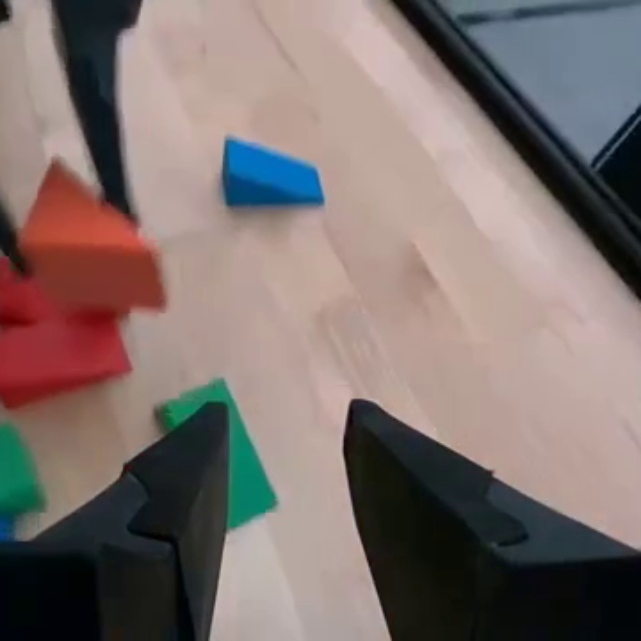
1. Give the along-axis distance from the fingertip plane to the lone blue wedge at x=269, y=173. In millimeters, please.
244
